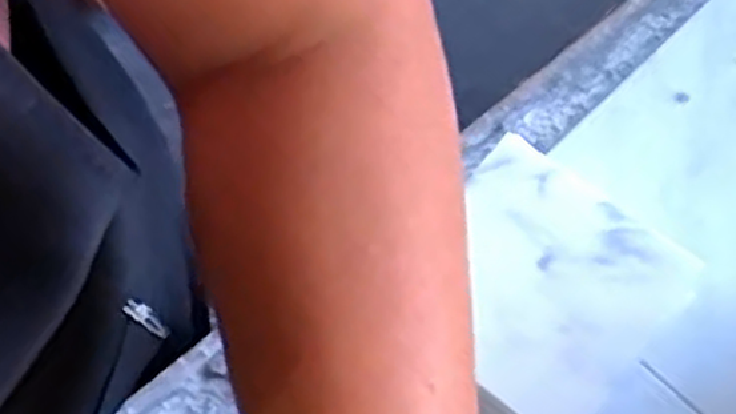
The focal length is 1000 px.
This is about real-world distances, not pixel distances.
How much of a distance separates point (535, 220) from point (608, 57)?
0.152 m

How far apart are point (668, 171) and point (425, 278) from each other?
275mm

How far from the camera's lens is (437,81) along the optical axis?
28.5 cm

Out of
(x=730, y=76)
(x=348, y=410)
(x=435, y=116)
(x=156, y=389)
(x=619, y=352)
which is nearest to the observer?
(x=348, y=410)

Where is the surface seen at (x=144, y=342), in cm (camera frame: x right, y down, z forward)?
(-9.4, 5.7, 42.0)

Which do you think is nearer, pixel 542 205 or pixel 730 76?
pixel 542 205

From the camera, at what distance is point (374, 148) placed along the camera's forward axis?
26.6 cm

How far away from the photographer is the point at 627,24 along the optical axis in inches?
21.63

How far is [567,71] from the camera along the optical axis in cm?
53.0

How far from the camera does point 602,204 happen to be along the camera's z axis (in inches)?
16.84

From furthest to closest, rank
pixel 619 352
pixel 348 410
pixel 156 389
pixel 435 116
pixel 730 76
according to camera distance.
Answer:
pixel 730 76
pixel 156 389
pixel 619 352
pixel 435 116
pixel 348 410

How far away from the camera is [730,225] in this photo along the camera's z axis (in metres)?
0.487

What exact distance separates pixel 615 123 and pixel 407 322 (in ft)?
0.930

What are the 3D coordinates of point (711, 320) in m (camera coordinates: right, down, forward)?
(0.158, 0.052, 0.462)

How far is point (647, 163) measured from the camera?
1.655 feet

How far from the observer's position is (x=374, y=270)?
10.23 inches

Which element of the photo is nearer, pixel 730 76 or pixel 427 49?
pixel 427 49

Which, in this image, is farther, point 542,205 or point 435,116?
point 542,205

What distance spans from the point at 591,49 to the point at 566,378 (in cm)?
21.5

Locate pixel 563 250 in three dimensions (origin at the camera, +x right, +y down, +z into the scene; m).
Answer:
(0.081, 0.018, 0.415)

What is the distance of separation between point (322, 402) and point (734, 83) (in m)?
0.351

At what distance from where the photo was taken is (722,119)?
20.08 inches
